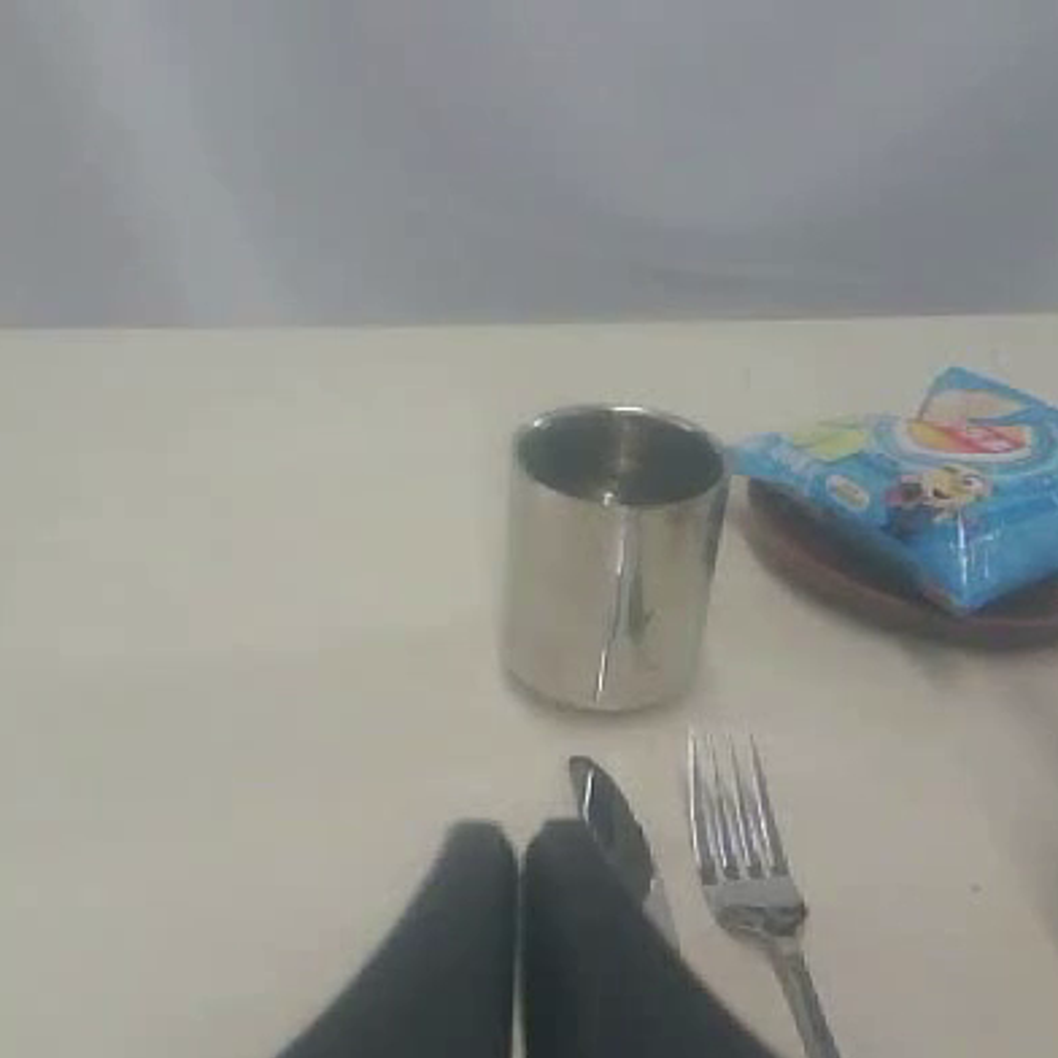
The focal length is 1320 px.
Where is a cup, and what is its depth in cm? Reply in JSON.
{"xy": [616, 484], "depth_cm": 44.0}
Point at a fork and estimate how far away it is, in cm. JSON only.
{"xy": [735, 838], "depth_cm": 38.5}
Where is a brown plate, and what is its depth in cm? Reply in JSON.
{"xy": [784, 527], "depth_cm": 50.8}
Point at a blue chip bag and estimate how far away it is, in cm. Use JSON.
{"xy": [986, 492], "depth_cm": 46.3}
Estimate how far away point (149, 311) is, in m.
1.029
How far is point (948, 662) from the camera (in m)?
0.467
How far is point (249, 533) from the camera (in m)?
0.521
